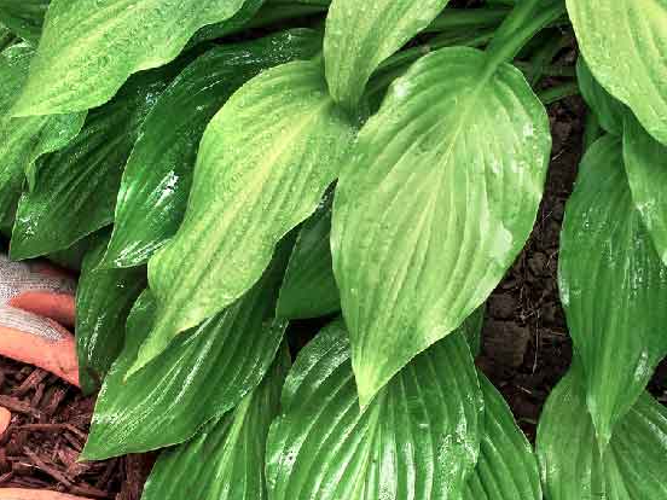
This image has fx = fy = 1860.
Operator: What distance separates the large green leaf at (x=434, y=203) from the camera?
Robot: approximately 84.1cm
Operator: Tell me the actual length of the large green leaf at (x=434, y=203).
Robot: approximately 16.3cm
